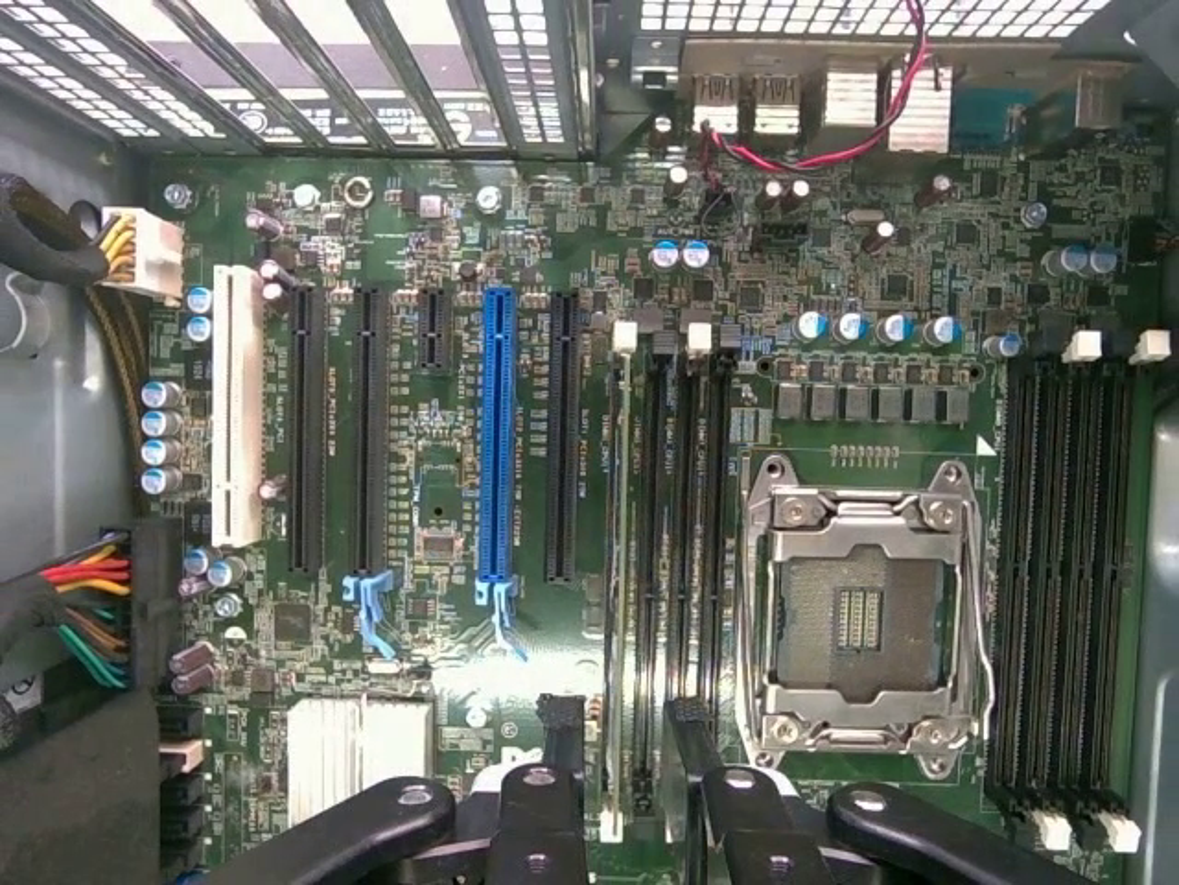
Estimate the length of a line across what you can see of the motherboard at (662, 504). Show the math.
True size ≈ 32.1 cm
Edges: (153, 507), (1143, 503)
Apparent size = sqrt((1143 - 153)^2 + (507 - 503)^2) = 990 px
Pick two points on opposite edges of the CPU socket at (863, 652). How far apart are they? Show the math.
True size ≈ 8.3 cm
Edges: (859, 751), (870, 490)
Apparent size = sqrt((870 - 859)^2 + (751 - 490)^2) = 261 px
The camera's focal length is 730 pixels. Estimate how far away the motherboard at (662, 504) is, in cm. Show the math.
Depth = focal length * true size / apparent size = 730 * 32.1 / 990 = 23.7 cm
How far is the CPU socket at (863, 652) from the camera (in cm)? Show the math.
Depth = focal length * true size / apparent size = 730 * 8.3 / 261 = 23.2 cm
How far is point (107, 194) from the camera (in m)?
0.223
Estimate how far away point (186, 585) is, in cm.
22.5
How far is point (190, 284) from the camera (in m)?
0.233
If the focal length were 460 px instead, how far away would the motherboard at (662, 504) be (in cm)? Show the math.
Depth = focal length * true size / apparent size = 460 * 32.1 / 990 = 14.9 cm
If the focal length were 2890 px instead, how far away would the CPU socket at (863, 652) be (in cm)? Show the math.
Depth = focal length * true size / apparent size = 2890 * 8.3 / 261 = 91.9 cm
